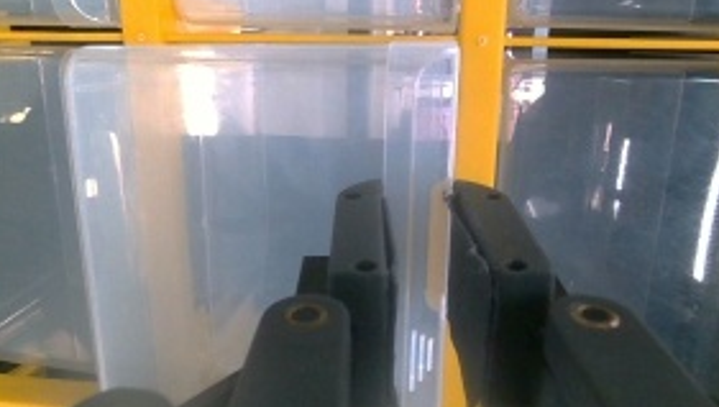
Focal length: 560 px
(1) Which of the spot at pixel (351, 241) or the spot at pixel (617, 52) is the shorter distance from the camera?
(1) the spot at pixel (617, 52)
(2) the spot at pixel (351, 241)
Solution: 2
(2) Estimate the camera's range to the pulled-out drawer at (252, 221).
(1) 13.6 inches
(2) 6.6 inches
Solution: 2
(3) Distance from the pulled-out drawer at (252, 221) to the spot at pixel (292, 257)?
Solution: 0.6 inches.
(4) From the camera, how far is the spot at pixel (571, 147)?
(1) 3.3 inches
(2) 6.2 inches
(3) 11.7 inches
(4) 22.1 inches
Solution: 2
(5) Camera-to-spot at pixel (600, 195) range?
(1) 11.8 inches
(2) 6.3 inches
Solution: 2
